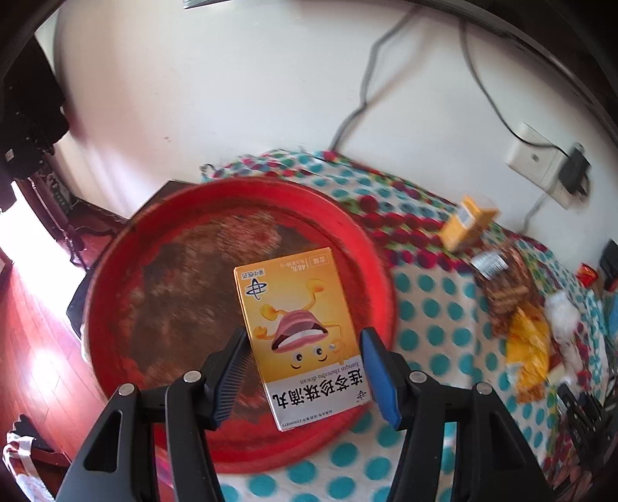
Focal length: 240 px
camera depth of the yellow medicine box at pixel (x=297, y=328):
4.3in.
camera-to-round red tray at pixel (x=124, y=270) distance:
9.5in.
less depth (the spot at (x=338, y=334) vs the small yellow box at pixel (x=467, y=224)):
The spot at (x=338, y=334).
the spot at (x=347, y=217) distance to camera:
10.3in.
